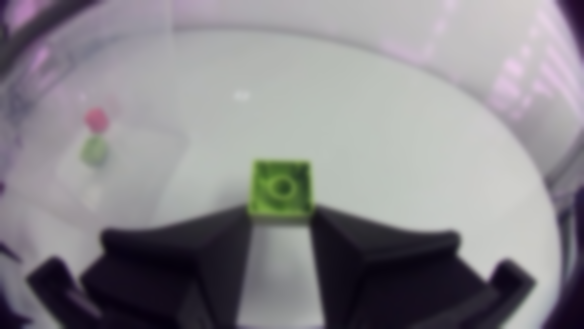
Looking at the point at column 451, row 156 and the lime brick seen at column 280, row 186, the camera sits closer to the lime brick seen at column 280, row 186.
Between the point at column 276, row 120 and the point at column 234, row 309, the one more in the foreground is the point at column 234, row 309.
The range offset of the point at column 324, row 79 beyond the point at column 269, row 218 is 8 in.
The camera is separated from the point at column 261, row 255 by 6 in.
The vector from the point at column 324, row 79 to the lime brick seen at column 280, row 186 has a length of 9 in.
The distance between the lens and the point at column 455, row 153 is 8 in.
